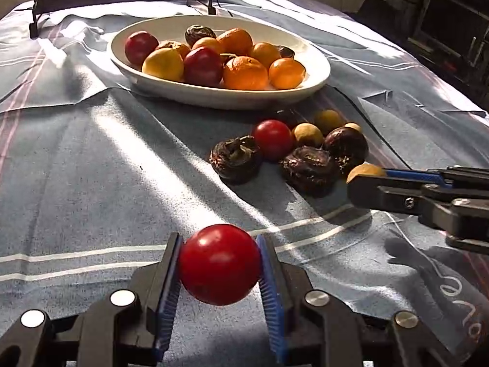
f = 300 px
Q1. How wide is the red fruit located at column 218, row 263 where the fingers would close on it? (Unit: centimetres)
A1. About 3.0 centimetres

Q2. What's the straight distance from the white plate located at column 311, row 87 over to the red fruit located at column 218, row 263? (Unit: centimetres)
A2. About 21.5 centimetres

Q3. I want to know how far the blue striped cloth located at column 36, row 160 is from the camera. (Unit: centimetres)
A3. About 20.1 centimetres

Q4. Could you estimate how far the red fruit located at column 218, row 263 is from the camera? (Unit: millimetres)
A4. About 97 millimetres

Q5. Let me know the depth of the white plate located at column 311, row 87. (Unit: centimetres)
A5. About 26.2 centimetres

